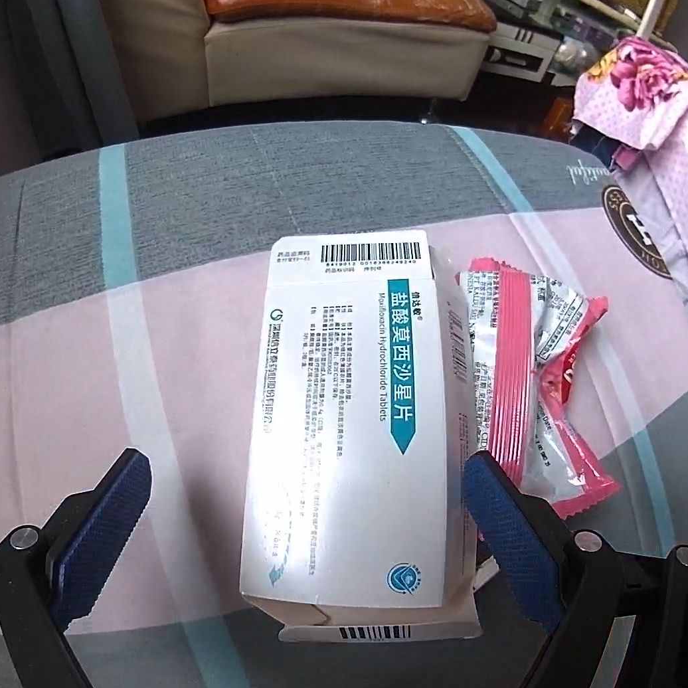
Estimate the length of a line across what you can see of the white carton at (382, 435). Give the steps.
Actual size ≈ 6.9 cm
Endpoints: (252, 440), (474, 433)
Size in the image = √((474 − 252)² + (440 − 433)²) = 222 px
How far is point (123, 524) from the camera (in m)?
0.091
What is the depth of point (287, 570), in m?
0.102
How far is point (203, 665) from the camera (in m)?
0.105
